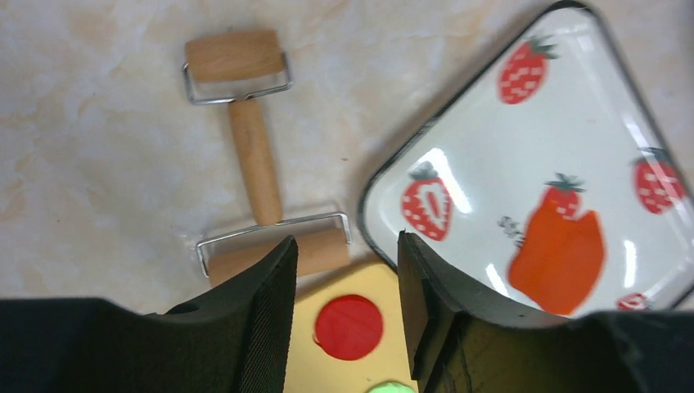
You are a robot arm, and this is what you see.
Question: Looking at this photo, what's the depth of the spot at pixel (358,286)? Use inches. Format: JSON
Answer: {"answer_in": 12.2}

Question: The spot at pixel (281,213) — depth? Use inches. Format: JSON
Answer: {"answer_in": 10.5}

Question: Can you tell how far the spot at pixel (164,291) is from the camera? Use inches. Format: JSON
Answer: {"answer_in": 11.0}

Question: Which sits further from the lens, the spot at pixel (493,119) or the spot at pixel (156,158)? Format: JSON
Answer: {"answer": "spot at pixel (493,119)"}

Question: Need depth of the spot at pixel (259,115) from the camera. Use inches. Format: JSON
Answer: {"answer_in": 9.6}

